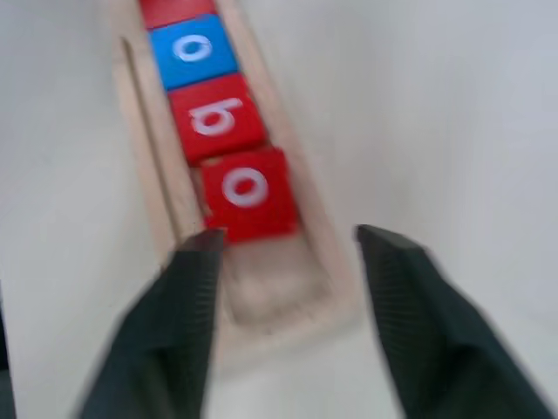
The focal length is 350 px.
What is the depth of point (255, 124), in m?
0.140
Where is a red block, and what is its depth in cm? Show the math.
Position in the image: (247, 189)
Edges: (241, 154), (254, 238)
Span in the image = sqrt((254 - 241)^2 + (238 - 154)^2) = 85 px
Real span: about 3.3 cm
Distance = focal length * real span / span in the image = 350 * 3.3 / 85 = 13.6 cm
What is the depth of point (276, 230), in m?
0.126
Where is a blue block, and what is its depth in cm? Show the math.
Position in the image: (193, 50)
Edges: (157, 61), (227, 41)
Span in the image = sqrt((227 - 157)^2 + (61 - 41)^2) = 73 px
Real span: about 3.2 cm
Distance = focal length * real span / span in the image = 350 * 3.2 / 73 = 15.3 cm
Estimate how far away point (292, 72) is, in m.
0.154
